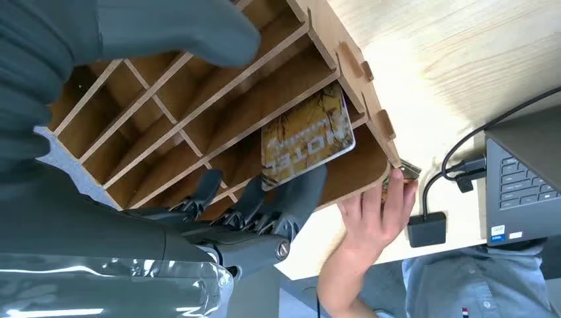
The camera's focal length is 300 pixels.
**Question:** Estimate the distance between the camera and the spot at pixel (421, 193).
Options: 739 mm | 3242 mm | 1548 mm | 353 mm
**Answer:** 353 mm

